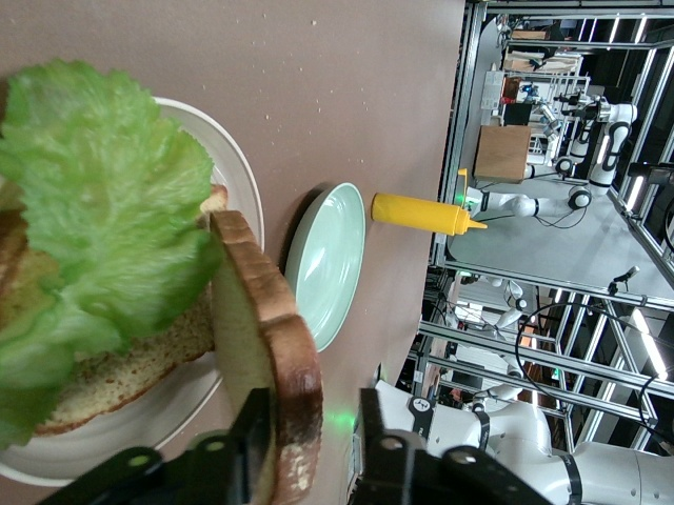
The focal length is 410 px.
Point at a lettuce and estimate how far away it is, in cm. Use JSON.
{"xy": [100, 231], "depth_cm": 17.4}
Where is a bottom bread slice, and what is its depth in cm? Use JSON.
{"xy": [104, 367], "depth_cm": 20.8}
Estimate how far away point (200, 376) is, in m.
0.291
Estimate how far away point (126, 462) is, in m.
0.107
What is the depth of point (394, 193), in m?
0.801
